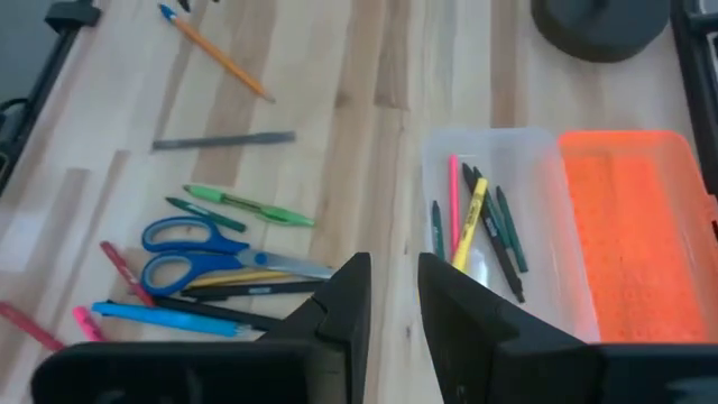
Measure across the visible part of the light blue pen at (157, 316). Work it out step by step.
Actual span ≈ 13.3 cm
Opposite edges: (93, 305), (242, 331)
Span in the image = √((242 − 93)² + (331 − 305)²) = 151 px
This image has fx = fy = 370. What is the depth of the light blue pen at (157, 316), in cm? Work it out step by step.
Depth = focal length × actual span ÷ span in the image = 370 × 13.3 ÷ 151 = 32.6 cm
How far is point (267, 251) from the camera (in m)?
0.347
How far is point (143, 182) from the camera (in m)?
0.372
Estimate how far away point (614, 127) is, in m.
0.404
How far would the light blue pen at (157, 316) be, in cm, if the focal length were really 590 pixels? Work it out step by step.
Depth = focal length × actual span ÷ span in the image = 590 × 13.3 ÷ 151 = 52.0 cm
